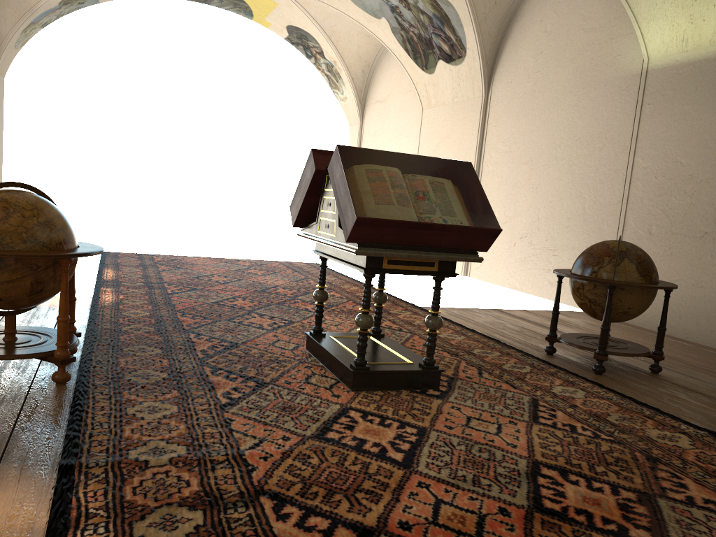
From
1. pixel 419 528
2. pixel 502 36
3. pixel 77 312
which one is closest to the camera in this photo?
pixel 419 528

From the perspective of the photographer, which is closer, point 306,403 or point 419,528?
point 419,528

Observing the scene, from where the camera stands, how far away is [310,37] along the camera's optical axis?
20.2 metres

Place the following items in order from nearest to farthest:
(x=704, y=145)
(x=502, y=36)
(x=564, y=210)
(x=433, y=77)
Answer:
(x=704, y=145) < (x=564, y=210) < (x=502, y=36) < (x=433, y=77)

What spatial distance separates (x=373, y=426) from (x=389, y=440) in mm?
235

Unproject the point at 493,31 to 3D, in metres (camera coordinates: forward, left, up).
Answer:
(13.62, -2.97, 5.49)

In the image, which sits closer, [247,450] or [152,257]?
[247,450]

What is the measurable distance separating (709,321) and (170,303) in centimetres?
732

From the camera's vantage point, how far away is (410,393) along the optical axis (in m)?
5.09

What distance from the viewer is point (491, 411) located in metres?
4.83

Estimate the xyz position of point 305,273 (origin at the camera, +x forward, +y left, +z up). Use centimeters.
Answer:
(1213, 103, 14)

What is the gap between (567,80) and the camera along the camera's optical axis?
38.5ft

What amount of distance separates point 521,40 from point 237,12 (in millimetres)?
11374

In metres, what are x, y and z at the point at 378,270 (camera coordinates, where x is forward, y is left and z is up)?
(4.86, -0.16, 0.08)

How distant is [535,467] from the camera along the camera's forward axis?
3828 millimetres

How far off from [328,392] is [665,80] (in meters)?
7.84

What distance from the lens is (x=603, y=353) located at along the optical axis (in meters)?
6.37

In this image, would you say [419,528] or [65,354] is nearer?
[419,528]

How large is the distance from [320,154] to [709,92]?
21.0 feet

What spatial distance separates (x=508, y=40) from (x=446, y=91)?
2.40 m

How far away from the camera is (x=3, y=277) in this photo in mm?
4311

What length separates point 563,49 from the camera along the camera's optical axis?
1188cm

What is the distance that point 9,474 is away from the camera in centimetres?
316
